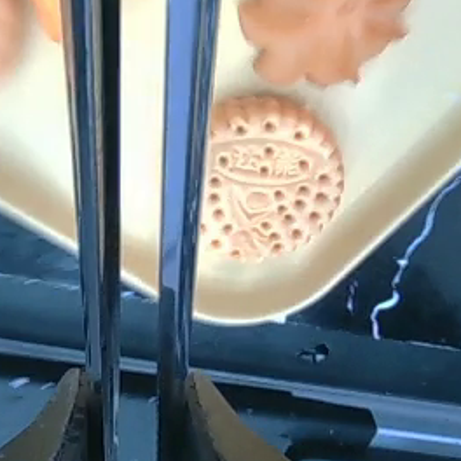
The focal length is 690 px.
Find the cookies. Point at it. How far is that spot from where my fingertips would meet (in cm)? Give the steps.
Where the fingertips would meet: at (140, 388), depth ≈ 14.9 cm
Cookies: at (275, 178), depth ≈ 19.0 cm
Forward = object depth − fingertip depth = 19.0 − 14.9 = 4.1 cm
Right of the fingertips ≈ 3.7 cm
Down from the fingertips ≈ -5.3 cm
Total distance = √(forward² + right² + down²) = √(4.1² + 3.7² + (-5.3)²) = 7.7 cm
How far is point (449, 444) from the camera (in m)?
0.278
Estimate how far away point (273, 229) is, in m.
0.201
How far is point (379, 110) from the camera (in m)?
0.189
